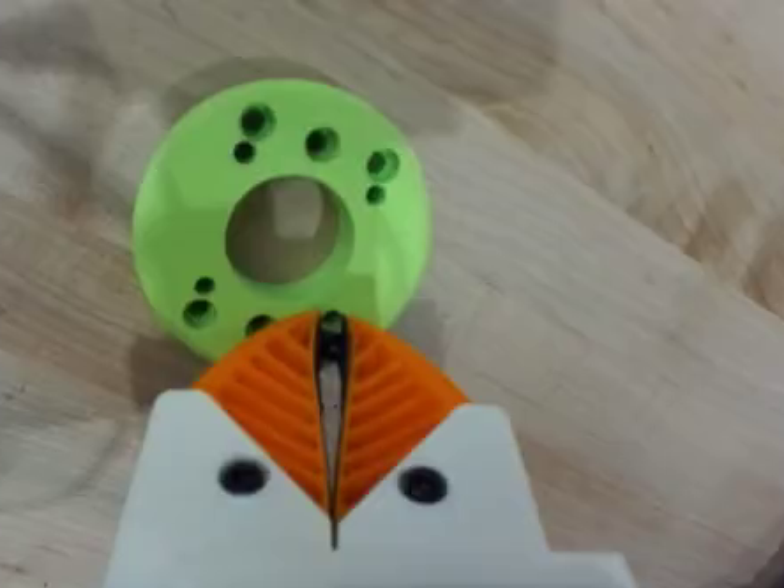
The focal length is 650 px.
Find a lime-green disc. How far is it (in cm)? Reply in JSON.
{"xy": [276, 131], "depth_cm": 19.3}
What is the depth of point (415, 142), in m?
0.212
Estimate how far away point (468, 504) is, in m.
0.117
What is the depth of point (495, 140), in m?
0.218
